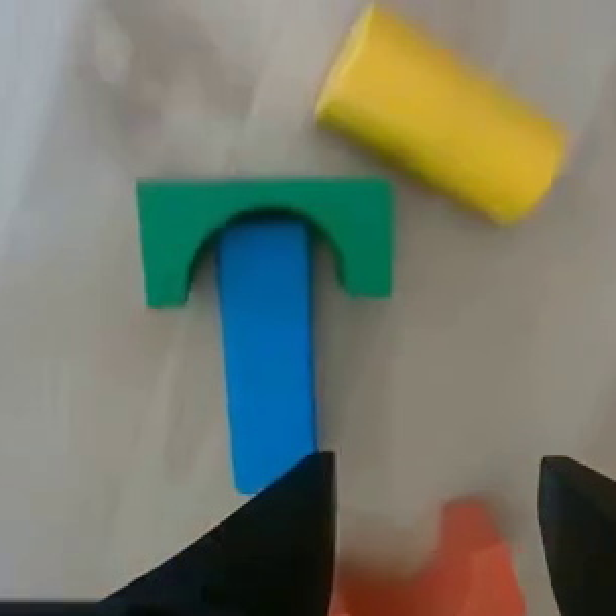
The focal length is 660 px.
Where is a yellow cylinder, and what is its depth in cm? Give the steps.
Location: (407, 100)
Opposite edges: (338, 57), (554, 178)
Size in pixels = sqrt((554 - 338)^2 + (178 - 57)^2) = 248 px
Real size: about 6.2 cm
Depth = focal length * real size / size in pixels = 660 * 6.2 / 248 = 16.5 cm
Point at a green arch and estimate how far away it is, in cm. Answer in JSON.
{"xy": [186, 206], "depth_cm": 15.7}
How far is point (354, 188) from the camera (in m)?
0.161
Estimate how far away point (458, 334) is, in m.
0.209
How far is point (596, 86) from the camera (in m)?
0.199
